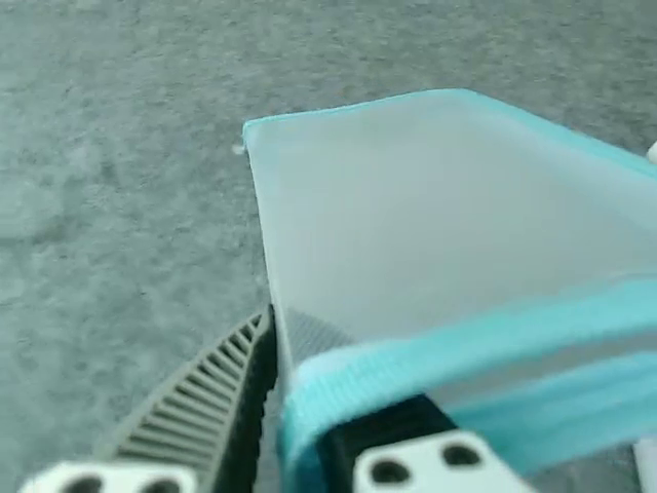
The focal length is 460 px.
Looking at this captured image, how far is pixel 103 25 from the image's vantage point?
36.1 centimetres

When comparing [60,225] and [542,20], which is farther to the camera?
[542,20]

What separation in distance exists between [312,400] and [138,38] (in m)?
0.351

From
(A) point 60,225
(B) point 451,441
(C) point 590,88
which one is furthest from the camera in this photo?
(C) point 590,88

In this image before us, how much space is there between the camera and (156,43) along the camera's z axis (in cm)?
34.6

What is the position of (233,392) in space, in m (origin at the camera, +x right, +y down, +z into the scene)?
(-0.019, 0.029, 0.093)

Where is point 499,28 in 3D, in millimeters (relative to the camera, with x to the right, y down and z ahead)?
(132, -169, 357)

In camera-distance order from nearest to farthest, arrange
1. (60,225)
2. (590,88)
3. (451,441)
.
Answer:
(451,441), (60,225), (590,88)

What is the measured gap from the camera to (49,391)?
0.193 m

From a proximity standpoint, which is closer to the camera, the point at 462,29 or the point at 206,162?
the point at 206,162

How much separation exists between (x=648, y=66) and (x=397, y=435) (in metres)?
0.365

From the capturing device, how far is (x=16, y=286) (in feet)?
0.735

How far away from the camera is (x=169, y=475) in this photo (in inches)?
2.79

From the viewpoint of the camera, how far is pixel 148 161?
0.895 feet

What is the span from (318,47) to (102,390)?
269 mm

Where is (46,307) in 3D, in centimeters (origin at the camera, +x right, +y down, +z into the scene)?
(-13.0, 2.8, 21.7)

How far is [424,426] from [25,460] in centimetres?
17.2

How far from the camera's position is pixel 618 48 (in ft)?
1.113

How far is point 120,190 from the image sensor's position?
260 mm

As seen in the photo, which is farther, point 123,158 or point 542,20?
point 542,20

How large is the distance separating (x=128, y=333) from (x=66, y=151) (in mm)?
137

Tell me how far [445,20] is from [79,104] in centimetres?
27.4

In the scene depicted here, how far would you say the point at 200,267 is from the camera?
22.8 centimetres
